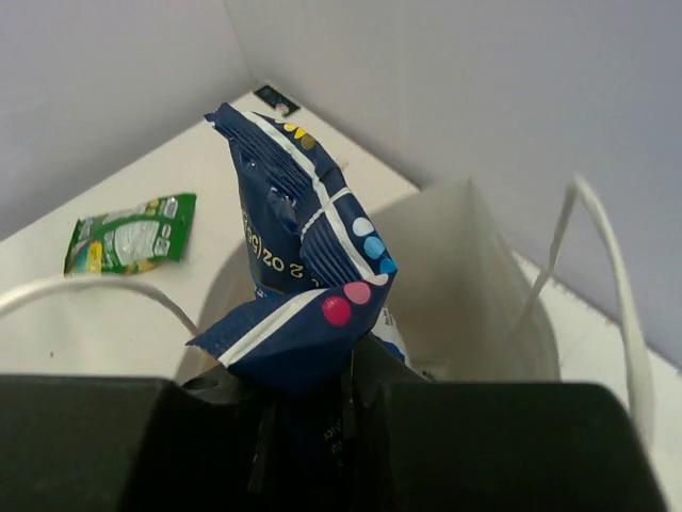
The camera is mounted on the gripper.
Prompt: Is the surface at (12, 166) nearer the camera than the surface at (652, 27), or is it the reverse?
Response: surface at (652, 27)

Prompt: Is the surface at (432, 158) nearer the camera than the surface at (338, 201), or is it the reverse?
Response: surface at (338, 201)

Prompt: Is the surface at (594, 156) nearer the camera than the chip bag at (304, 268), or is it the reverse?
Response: chip bag at (304, 268)

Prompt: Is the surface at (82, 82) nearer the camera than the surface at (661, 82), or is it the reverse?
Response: surface at (661, 82)

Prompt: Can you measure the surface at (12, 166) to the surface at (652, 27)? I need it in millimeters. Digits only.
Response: 782

